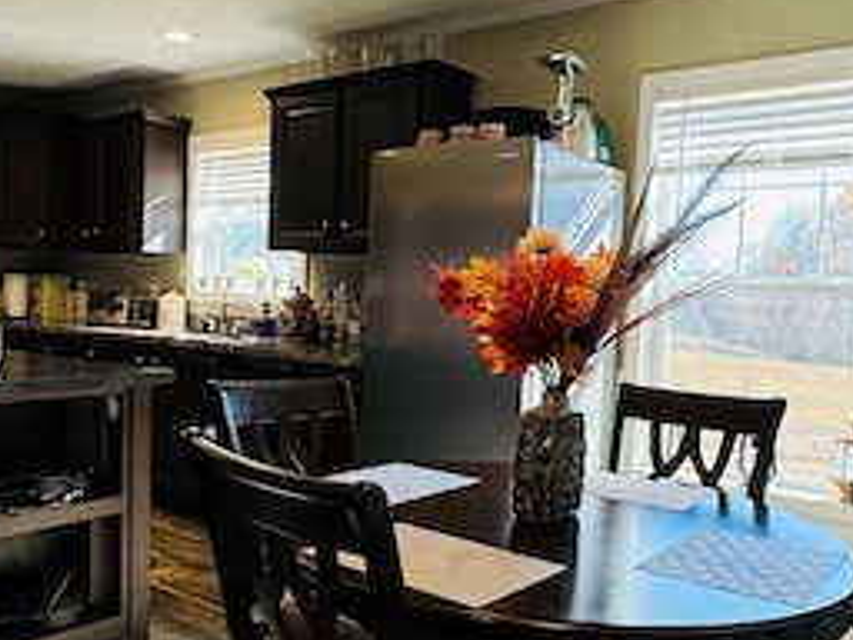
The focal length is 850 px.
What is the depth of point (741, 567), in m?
1.450
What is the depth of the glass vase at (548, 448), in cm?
168.4
